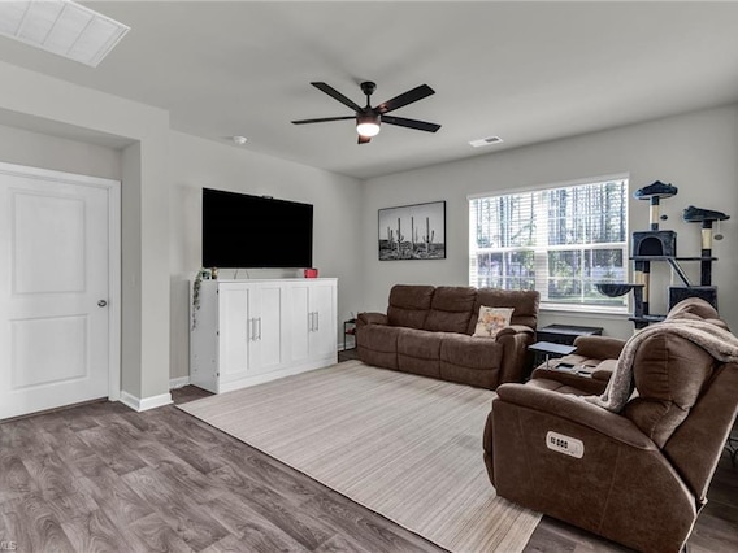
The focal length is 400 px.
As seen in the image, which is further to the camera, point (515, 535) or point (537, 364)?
point (537, 364)

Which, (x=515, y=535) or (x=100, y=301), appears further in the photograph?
(x=100, y=301)

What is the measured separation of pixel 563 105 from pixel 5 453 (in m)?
5.11

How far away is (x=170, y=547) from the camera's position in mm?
1806

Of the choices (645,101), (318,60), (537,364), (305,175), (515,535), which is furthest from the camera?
(305,175)

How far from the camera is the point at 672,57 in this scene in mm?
2735

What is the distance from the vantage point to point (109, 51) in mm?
2693

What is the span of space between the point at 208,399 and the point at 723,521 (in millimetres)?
3810

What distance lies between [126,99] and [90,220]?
1.14 m

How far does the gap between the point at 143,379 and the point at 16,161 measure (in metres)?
2.07

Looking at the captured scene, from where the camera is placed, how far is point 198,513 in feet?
6.73

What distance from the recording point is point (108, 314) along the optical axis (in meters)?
3.82

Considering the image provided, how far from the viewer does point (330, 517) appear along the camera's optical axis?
2.01 m

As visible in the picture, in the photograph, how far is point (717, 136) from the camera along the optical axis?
358 centimetres

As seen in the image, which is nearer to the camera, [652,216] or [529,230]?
[652,216]

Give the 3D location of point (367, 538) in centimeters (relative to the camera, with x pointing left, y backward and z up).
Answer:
(1, -185, -122)

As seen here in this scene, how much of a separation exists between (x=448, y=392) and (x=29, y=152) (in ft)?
14.0

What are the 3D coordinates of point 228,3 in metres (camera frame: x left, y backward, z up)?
(0.78, -2.22, 1.52)

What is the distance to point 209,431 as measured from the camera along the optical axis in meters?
3.09

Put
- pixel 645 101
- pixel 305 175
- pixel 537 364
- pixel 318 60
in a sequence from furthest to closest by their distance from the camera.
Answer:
pixel 305 175, pixel 537 364, pixel 645 101, pixel 318 60

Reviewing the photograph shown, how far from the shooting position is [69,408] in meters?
3.59

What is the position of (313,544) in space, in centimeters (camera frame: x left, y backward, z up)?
(25, -181, -122)

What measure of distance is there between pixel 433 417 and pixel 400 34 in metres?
2.83
